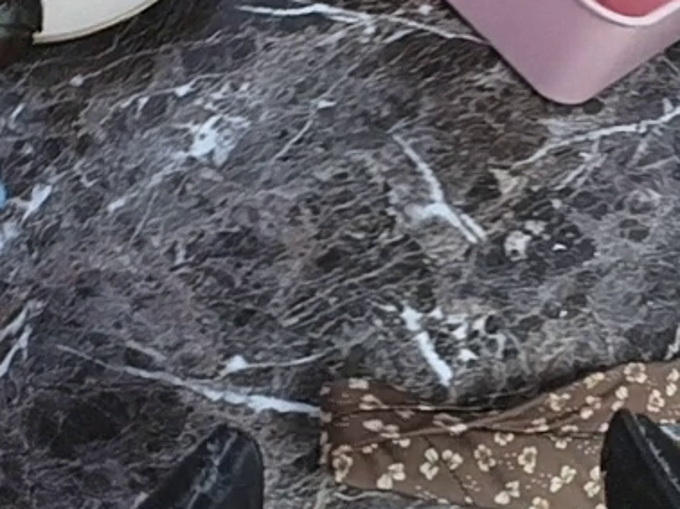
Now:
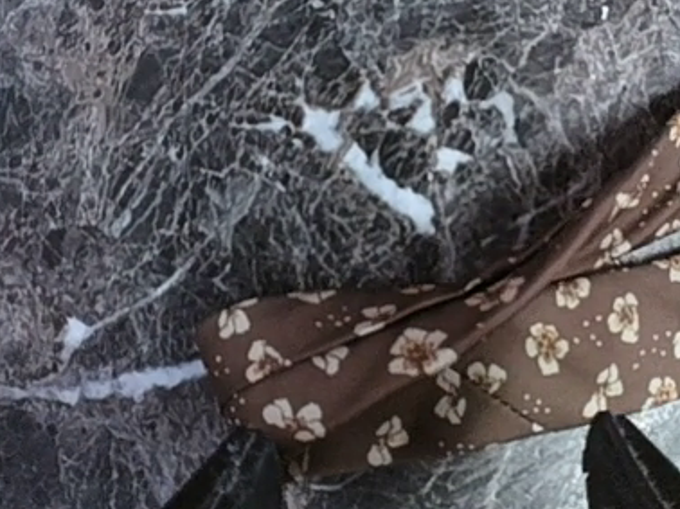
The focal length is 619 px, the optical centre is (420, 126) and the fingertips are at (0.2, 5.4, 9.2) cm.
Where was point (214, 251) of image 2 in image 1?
[336, 354]
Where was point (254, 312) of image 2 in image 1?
[371, 382]
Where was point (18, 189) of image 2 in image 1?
[234, 280]
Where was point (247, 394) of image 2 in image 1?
[357, 414]
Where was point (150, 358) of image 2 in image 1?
[276, 392]
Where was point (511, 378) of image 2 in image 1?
[463, 464]
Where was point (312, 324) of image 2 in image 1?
[397, 397]
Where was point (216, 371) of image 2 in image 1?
[341, 400]
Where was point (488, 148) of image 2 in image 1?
[486, 356]
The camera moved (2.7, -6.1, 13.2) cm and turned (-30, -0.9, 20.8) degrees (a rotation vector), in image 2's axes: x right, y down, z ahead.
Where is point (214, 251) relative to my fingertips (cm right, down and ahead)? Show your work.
Match in image 1: (336, 354)
Lens distortion: small
With the camera's turn undone = (336, 354) rotated by (30, 0.9, -20.8) degrees = (375, 38)
Shift in y = 38 − 251 = -213 px
Pixels from centre = 38 − 126 = -88 px
Depth = (focal length × move down − pixels from centre × move ahead) / shift = (619 × (-6.1) − (-88) × 13.2) / (-213) = (-3775.9 − (-1161.6)) / (-213) = -2614.3 / (-213) = 12.3 cm
Right of the camera ≈ -4.3 cm
Down from the camera ≈ 2.6 cm
Offset = (right, down, depth) − fingertips = (-4.3, 2.6, 12.3) − (0.2, 5.4, 9.2) = (-4.5, -2.8, 3.1) cm
Between the fingers? no
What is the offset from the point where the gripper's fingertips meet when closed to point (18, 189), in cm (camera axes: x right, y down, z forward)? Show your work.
Match in image 1: (234, 280)
Lens distortion: too large to triangulate
Depth ≈ 13.0 cm
Right of the camera ≈ -9.9 cm
Down from the camera ≈ 1.6 cm
Offset = (right, down, depth) − fingertips = (-9.9, 1.6, 13.0) − (0.2, 5.4, 9.2) = (-10.1, -3.8, 3.8) cm
Between the fingers? no
